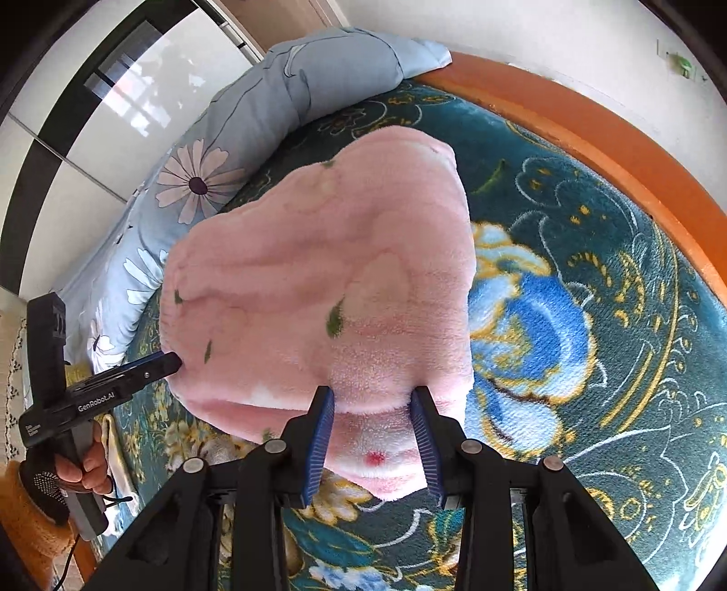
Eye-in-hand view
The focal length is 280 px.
Prompt: In the actual world, point (294, 166) is how far from point (447, 433) in mm?
Response: Roughly 384 millimetres.

Prompt: For my depth test, please say which of point (535, 237) and point (208, 168) is the farther object.
Response: Point (208, 168).

Prompt: Please verify whether the lens is less than 700 millimetres from point (294, 166).
Response: Yes.

